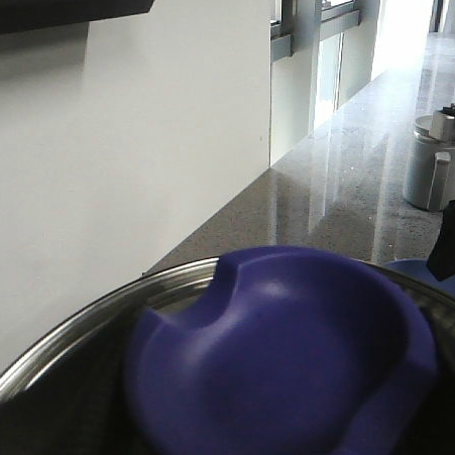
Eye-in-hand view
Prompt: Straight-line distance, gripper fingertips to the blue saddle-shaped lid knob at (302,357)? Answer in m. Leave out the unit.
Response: 0.020

